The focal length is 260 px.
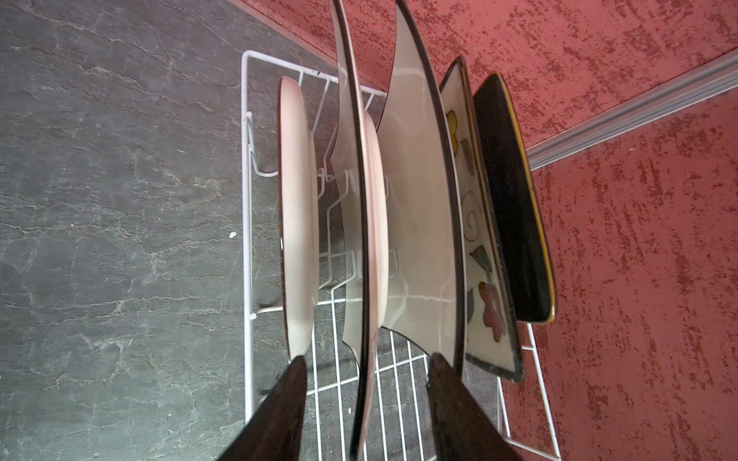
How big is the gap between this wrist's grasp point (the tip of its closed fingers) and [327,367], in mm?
235

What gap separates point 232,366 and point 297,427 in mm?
217

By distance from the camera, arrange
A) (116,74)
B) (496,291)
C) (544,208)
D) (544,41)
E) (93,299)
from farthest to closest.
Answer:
1. (544,208)
2. (544,41)
3. (116,74)
4. (93,299)
5. (496,291)

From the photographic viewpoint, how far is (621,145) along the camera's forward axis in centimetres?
43.8

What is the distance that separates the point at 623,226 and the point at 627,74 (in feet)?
0.697

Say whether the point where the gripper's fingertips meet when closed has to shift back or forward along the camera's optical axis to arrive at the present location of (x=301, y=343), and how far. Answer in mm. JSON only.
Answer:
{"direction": "forward", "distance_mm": 55}

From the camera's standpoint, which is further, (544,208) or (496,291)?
(544,208)

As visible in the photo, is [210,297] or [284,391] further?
[210,297]

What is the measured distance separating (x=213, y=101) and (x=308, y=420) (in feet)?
1.162

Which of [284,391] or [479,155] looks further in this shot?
[479,155]

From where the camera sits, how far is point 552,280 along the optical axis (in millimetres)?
184

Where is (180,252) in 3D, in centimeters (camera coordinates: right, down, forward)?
(-18.3, 2.7, 25.8)

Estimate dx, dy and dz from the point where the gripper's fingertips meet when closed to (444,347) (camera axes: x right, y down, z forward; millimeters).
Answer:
(43, 10, 41)

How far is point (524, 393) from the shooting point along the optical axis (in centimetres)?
46.4

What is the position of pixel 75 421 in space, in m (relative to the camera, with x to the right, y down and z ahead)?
(-0.225, 0.144, 0.202)

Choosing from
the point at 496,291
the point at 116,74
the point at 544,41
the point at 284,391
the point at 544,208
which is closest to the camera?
the point at 284,391

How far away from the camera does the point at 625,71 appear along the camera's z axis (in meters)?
0.378

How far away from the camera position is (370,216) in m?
0.095

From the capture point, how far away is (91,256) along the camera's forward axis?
0.226 meters

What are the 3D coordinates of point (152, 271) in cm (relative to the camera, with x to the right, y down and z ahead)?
(-20.0, 4.2, 24.4)

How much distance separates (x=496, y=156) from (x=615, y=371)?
378mm

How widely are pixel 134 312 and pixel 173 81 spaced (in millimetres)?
230

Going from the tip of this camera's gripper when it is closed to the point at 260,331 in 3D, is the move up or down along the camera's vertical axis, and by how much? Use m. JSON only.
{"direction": "down", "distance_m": 0.057}

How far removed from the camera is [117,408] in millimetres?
214

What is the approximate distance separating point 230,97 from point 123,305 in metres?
0.235

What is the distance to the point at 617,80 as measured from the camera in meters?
0.394

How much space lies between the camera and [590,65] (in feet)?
1.234
